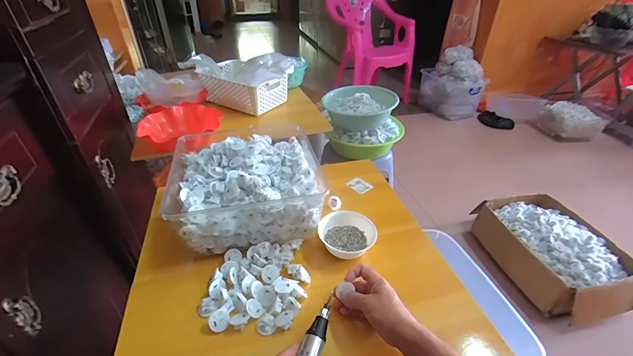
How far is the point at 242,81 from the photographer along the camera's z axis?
963 millimetres

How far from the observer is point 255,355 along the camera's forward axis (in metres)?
0.482

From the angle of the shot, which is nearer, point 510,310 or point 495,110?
point 510,310

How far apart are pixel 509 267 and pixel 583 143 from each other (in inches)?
47.07

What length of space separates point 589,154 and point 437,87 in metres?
0.918

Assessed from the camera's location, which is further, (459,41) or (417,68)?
(417,68)

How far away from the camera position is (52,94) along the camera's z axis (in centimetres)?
58.7

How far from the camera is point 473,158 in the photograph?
76.01 inches

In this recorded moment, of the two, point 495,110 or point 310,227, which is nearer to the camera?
point 310,227

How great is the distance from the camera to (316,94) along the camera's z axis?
1.687 m

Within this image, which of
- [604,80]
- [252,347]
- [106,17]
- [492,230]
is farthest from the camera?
[604,80]

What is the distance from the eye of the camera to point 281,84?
3.484 feet

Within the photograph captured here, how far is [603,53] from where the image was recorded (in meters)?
1.657

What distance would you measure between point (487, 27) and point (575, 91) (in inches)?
29.34

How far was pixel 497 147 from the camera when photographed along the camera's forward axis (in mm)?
1887

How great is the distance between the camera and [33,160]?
0.547m

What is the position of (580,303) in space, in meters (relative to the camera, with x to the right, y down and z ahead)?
(0.789, 0.377, 0.922)

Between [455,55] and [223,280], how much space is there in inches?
77.25

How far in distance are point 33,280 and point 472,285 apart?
1039 mm

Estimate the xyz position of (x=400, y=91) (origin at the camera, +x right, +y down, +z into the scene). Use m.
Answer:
(0.699, -0.726, 2.577)

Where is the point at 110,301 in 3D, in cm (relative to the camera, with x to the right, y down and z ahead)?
(-52.0, 31.2, 77.8)

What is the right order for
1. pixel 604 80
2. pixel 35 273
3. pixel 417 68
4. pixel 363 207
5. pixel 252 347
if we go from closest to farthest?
pixel 252 347 → pixel 35 273 → pixel 363 207 → pixel 604 80 → pixel 417 68

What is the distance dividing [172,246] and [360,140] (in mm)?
776
